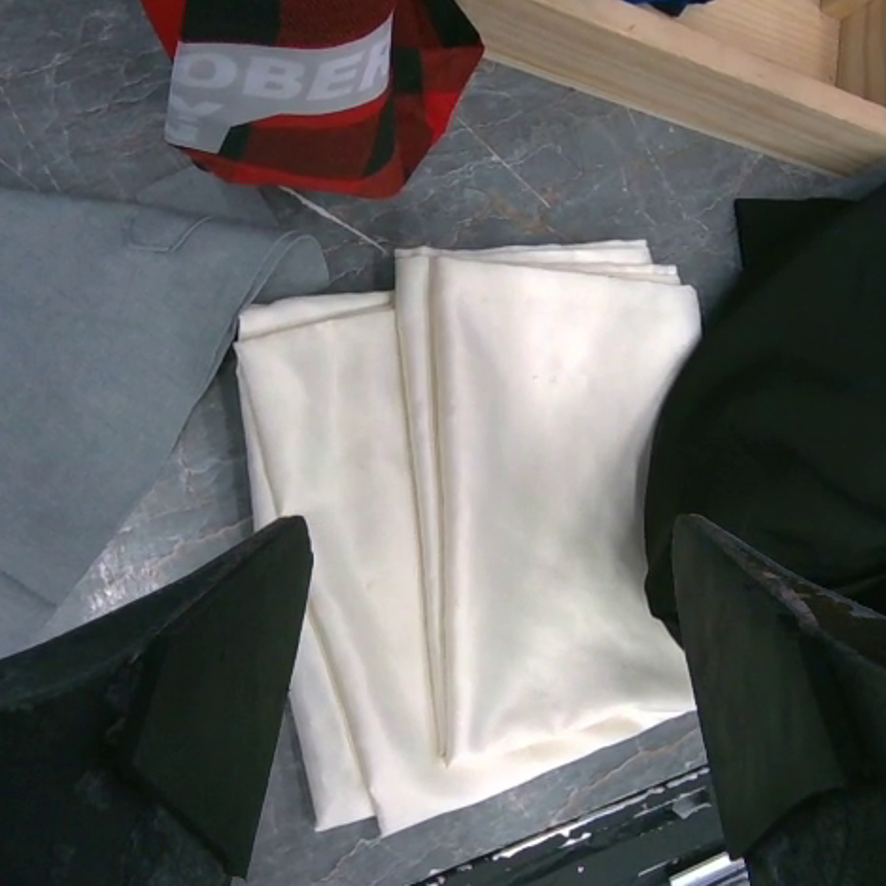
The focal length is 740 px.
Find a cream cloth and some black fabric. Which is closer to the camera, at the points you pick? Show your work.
Cream cloth: pixel (456, 437), depth ≈ 32.8 cm
Black fabric: pixel (875, 414), depth ≈ 37.3 cm
Compare the depths: 32.8 < 37.3
Closer: cream cloth
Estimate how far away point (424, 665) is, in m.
0.327
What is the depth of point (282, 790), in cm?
31.8
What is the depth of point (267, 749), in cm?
12.0
